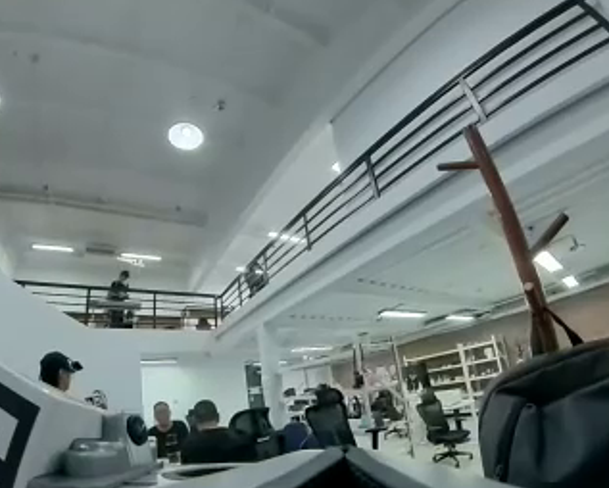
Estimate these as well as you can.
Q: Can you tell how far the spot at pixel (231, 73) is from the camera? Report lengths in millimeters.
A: 4232 mm.
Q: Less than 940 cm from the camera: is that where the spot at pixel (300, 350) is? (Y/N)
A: Y.
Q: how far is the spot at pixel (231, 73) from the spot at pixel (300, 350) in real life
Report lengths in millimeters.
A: 4312 mm.
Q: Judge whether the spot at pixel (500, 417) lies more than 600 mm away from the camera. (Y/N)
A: N.
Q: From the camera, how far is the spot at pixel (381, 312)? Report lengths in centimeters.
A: 449.3 cm.
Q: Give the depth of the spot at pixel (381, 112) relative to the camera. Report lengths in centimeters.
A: 345.4 cm.
